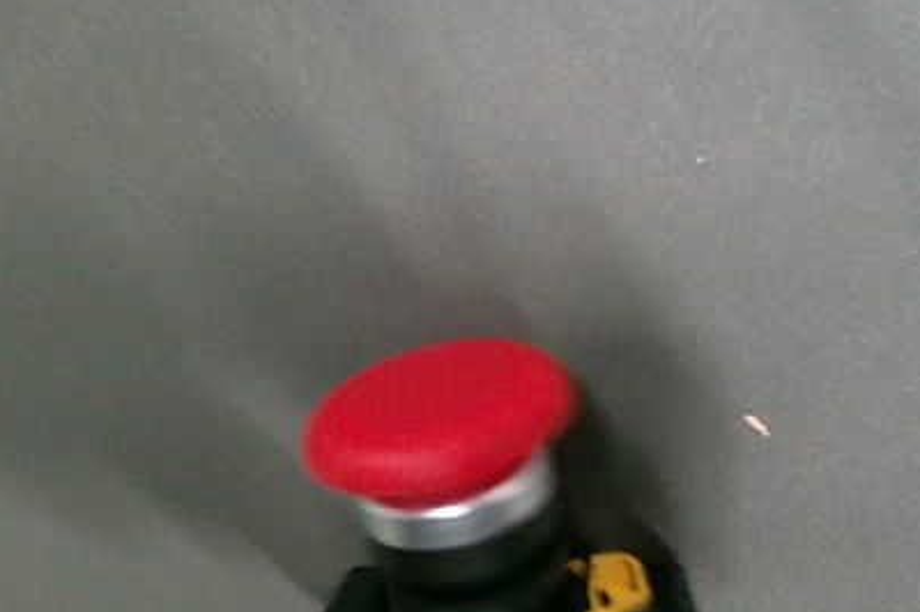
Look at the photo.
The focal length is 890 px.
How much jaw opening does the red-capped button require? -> I'd put it at 40 millimeters.
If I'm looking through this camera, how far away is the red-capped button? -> Close to 123 millimeters.
